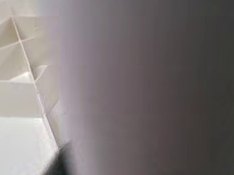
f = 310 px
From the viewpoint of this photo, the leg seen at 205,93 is 4.8 cm away.
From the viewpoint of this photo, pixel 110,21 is 5.1 cm away.
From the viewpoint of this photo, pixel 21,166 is 19.1 cm away.
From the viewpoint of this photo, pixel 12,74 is 29.4 cm away.
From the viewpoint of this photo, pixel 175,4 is 4.5 cm away.
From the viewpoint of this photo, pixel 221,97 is 4.8 cm away.
